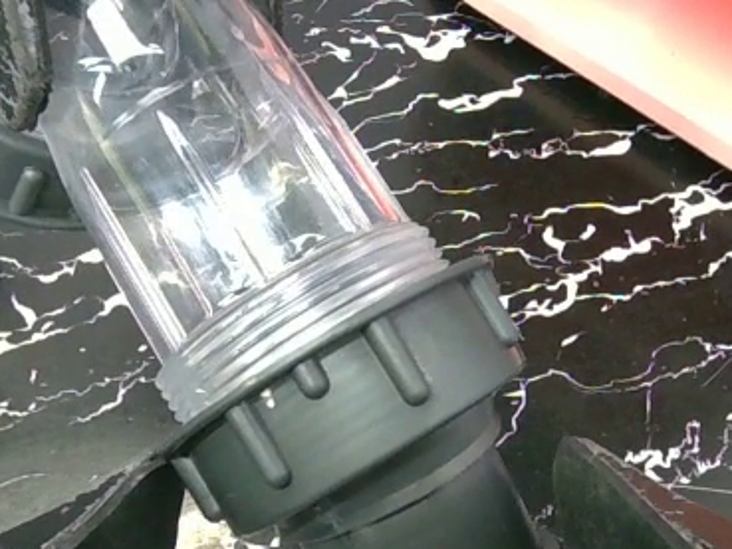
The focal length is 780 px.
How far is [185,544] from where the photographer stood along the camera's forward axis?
1.098 feet

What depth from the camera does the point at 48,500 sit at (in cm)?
34.6

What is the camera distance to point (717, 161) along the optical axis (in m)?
0.45

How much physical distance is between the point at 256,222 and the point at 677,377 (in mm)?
311

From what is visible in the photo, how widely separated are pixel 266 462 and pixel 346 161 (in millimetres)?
53

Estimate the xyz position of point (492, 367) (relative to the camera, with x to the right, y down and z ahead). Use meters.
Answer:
(0.021, 0.015, 0.125)

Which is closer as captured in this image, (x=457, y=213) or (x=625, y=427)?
(x=625, y=427)

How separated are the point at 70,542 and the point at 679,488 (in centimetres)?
31.8

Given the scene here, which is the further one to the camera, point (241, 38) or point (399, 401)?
point (241, 38)

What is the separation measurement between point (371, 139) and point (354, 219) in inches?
13.38

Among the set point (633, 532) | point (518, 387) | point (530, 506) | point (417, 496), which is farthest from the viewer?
point (518, 387)

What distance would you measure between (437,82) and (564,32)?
8.0 centimetres

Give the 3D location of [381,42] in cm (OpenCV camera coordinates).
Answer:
(1.0, -14.6, 50.8)

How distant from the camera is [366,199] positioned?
13.4 cm

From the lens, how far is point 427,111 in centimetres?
47.6

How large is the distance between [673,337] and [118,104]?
33.2 centimetres

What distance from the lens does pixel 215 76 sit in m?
0.13

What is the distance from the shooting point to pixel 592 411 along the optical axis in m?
0.37

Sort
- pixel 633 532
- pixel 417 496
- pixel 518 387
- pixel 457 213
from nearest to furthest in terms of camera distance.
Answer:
pixel 633 532 → pixel 417 496 → pixel 518 387 → pixel 457 213

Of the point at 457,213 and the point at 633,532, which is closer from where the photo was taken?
the point at 633,532

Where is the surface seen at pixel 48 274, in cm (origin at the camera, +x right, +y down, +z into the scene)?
(-16.8, 0.0, 41.3)

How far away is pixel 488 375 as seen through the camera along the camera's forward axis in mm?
124

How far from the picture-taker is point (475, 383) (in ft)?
0.40
